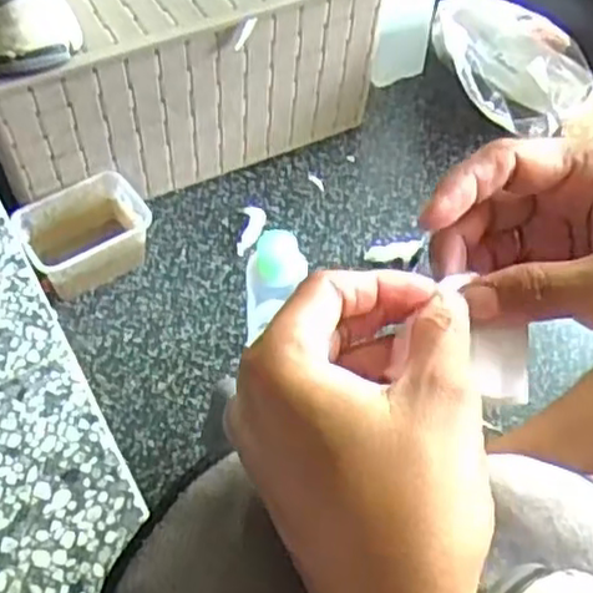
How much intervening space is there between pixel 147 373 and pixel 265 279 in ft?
0.487

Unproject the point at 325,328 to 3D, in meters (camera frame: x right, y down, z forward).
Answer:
(0.010, 0.011, 0.280)

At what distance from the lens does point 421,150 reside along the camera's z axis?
0.833 m

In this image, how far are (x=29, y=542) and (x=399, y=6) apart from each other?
0.696 meters

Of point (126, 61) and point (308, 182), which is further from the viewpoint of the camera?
point (308, 182)

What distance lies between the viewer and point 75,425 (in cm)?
43.3

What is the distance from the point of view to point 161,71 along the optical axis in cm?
66.1

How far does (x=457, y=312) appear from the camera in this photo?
0.317 m

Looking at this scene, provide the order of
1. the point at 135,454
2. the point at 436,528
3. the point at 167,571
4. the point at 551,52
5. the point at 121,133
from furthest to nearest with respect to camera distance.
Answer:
the point at 551,52
the point at 121,133
the point at 135,454
the point at 167,571
the point at 436,528

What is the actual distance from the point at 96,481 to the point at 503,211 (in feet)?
0.778

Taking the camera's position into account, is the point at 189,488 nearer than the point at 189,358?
Yes

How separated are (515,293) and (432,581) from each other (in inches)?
4.89

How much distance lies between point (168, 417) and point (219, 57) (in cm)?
30.0

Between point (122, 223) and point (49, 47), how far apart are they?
7.67 inches

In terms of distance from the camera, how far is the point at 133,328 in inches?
27.02

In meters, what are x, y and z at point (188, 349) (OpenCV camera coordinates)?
(-0.089, 0.044, 0.676)

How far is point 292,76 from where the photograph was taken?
74.7 centimetres

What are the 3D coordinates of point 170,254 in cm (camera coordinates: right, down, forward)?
(-11.4, -3.8, 73.5)

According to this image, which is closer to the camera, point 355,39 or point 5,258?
point 5,258

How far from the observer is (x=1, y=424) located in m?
0.433

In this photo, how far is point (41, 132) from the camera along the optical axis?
0.652 metres

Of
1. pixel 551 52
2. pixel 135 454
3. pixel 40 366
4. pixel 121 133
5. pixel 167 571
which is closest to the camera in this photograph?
pixel 167 571

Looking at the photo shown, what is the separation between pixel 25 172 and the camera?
0.676m
